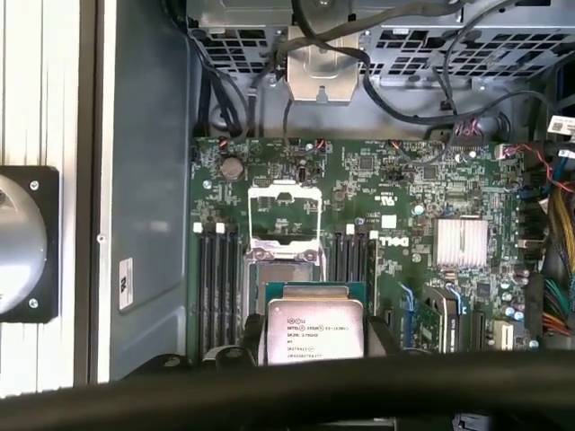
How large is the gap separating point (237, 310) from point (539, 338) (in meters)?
0.269

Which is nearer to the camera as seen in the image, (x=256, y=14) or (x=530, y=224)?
(x=256, y=14)

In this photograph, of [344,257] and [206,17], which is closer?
[206,17]

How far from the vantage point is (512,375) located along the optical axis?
0.084 metres

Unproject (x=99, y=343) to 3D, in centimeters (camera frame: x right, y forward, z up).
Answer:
(-9.9, 18.5, -6.5)

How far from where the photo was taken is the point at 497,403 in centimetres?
8.2

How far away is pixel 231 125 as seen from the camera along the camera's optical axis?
13.38 inches

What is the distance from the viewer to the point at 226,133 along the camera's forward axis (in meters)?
0.345

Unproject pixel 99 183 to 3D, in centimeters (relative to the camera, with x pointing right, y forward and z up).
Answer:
(-9.7, 18.2, 1.9)

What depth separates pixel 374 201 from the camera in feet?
1.066

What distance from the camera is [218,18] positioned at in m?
0.249

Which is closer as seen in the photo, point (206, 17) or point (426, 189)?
point (206, 17)

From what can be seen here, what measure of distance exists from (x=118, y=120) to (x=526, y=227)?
1.099 ft

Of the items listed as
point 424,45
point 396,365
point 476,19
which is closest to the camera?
point 396,365

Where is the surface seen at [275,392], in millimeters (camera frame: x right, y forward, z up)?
(-3, 81, -40)

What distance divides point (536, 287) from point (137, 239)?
1.083 feet

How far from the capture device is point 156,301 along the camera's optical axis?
267 mm

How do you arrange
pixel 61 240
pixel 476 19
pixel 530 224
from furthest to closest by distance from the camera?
pixel 61 240
pixel 530 224
pixel 476 19

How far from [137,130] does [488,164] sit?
0.294 m

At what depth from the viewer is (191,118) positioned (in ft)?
1.095

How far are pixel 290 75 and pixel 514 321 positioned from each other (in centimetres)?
28.8

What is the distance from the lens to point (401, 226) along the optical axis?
32.4 centimetres

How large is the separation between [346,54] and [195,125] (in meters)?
0.165
